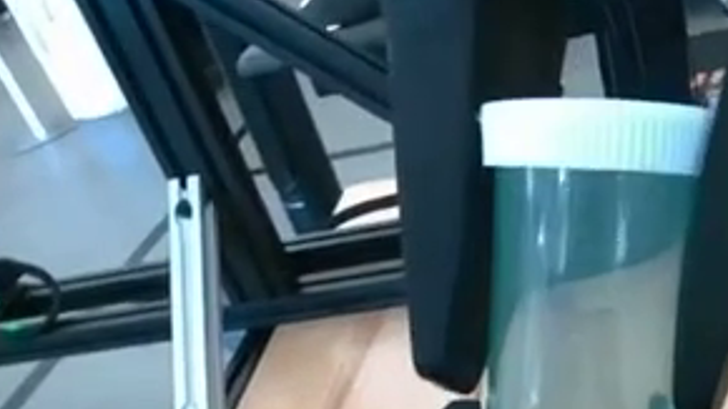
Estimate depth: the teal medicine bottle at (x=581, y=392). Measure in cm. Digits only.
8.0

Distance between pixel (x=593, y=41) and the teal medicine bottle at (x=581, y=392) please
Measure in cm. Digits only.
78.1

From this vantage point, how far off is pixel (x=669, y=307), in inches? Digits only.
3.1

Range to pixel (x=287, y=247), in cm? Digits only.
54.1

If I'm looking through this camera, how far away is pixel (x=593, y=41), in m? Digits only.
0.809

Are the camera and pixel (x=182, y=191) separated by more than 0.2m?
yep

